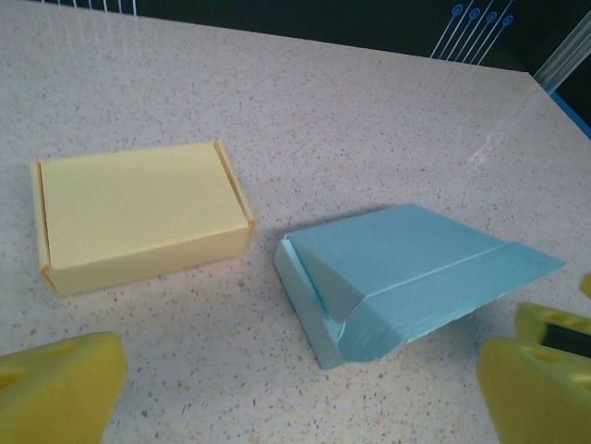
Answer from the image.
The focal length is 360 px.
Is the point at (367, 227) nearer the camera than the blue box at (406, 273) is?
No.

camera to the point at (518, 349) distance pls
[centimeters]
8.0

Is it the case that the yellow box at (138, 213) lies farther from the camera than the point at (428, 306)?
Yes.

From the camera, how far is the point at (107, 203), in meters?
0.271

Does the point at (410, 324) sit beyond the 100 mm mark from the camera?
Yes.

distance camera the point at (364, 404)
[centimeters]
27.3

